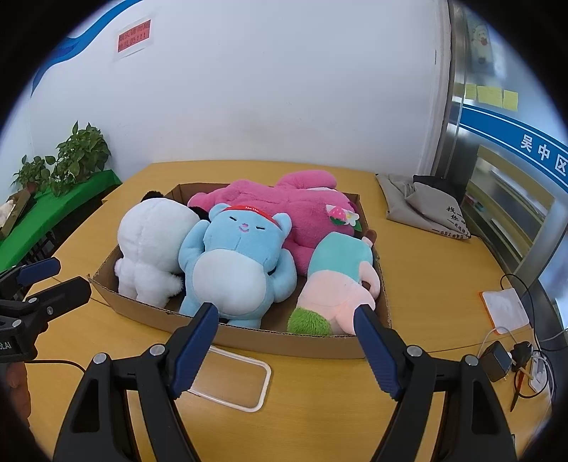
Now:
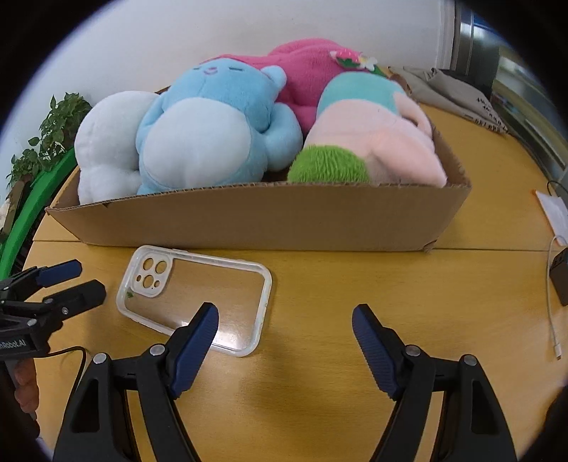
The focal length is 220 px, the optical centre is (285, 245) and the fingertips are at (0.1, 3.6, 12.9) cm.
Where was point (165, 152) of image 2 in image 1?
[212, 289]
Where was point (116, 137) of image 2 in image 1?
[163, 249]
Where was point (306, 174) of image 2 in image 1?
[298, 326]
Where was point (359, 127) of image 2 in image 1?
[331, 300]
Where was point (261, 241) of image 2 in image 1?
[266, 350]
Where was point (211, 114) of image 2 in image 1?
[244, 269]
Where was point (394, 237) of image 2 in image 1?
[345, 354]
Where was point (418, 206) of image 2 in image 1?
[354, 345]
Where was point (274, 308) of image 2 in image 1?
[271, 388]
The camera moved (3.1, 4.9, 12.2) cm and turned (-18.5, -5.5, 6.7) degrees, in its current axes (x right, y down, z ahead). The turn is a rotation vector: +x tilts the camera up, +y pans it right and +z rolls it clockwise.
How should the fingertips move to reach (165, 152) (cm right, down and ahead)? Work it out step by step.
In image 1: (212, 289)
Lens distortion: too large to triangulate
Estimated depth ≈ 13.9 cm
Right of the camera ≈ -9.2 cm
Down from the camera ≈ -7.2 cm
From the fingertips = (right, down, depth) - fingertips = (-9.2, -7.2, 13.9) - (0.1, 3.6, 12.9) = (-9.3, -10.8, 1.0) cm
Between the fingers? no
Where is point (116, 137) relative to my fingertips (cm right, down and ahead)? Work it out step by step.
In image 1: (163, 249)
Lens distortion: too large to triangulate
Estimated depth ≈ 16.2 cm
Right of the camera ≈ -18.3 cm
Down from the camera ≈ -11.8 cm
From the fingertips = (right, down, depth) - fingertips = (-18.3, -11.8, 16.2) - (0.1, 3.6, 12.9) = (-18.4, -15.4, 3.3) cm
Between the fingers? no
